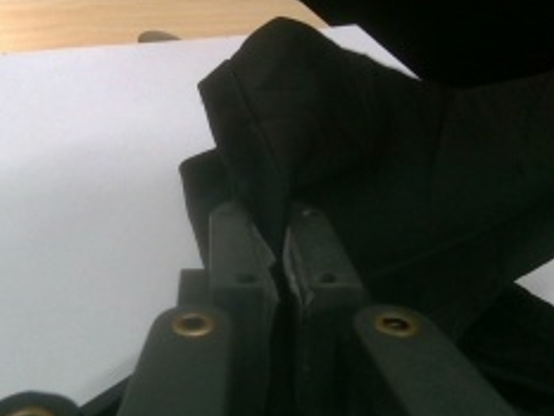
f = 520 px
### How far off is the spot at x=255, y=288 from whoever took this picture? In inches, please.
3.2 in

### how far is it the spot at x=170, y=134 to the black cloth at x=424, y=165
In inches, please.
7.8 in

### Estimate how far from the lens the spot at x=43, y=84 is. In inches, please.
12.4 in

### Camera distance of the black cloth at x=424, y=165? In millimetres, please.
181 mm

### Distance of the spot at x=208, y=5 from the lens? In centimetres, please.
52.8 cm

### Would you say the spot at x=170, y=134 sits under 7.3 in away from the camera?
Nope

